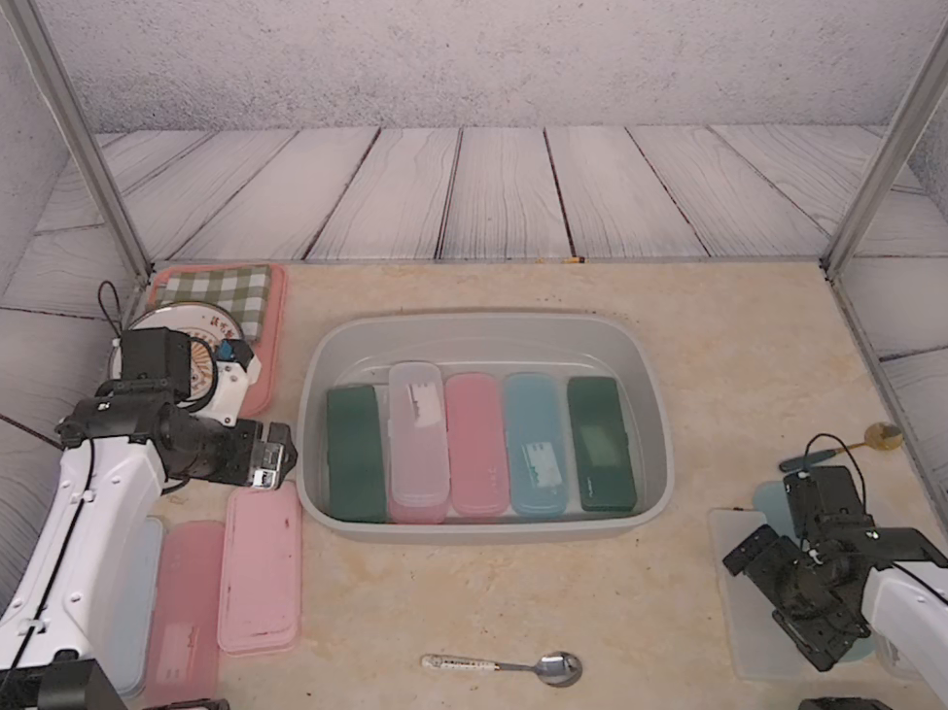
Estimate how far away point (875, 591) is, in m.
0.575
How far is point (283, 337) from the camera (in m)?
1.131
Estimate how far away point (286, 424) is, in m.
0.757
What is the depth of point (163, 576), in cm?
88.1
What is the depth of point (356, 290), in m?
1.211
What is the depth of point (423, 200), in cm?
117.3
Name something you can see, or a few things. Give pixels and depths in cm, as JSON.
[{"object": "rose pink pencil case", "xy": [182, 650], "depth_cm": 82.4}, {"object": "metal spoon", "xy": [559, 668], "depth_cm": 80.2}, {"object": "green checkered cloth", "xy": [244, 293], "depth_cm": 117.5}, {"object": "round patterned ceramic plate", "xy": [202, 324], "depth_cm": 112.1}, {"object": "pink plastic tray", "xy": [277, 278], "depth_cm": 120.8}]
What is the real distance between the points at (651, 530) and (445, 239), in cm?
57.0
